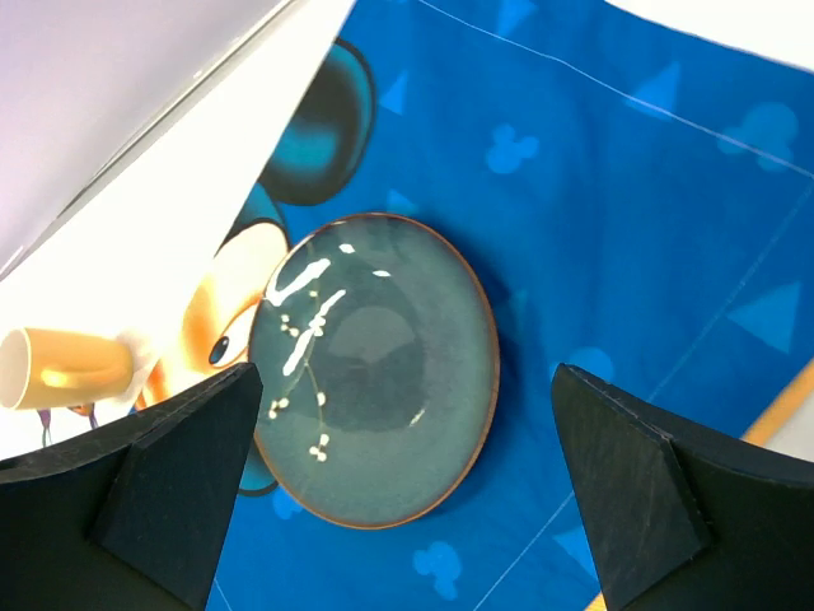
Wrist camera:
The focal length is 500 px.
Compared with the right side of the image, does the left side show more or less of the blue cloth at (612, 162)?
less
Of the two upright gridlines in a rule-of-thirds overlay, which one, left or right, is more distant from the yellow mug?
right
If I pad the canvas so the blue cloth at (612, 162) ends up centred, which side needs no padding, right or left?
left
